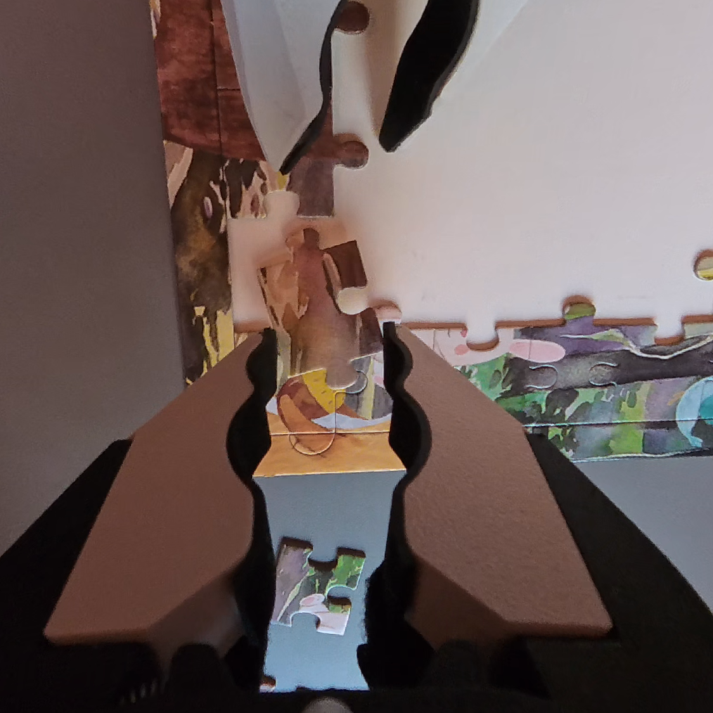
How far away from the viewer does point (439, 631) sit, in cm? around 7.0 cm
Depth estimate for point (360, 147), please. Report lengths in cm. around 14.8 cm
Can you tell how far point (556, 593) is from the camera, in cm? around 6.7 cm
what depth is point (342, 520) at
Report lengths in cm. around 17.6 cm
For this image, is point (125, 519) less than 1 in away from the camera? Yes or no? no
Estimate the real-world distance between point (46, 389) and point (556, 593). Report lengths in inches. around 5.9 in
